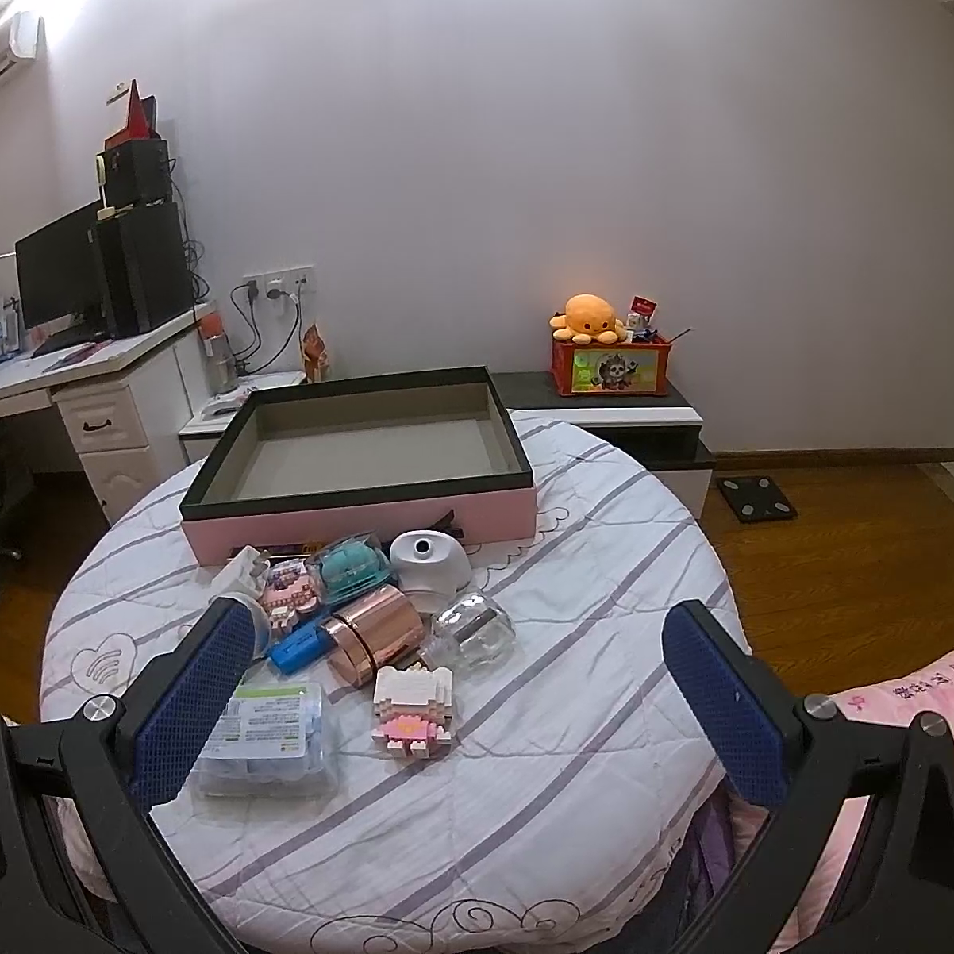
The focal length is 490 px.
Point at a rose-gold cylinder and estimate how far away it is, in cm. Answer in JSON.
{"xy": [378, 625], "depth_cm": 27.2}
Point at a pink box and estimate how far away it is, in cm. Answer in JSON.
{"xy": [391, 454], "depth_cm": 50.3}
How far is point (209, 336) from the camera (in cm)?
136.9
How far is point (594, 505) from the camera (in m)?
0.41
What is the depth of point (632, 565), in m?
0.34
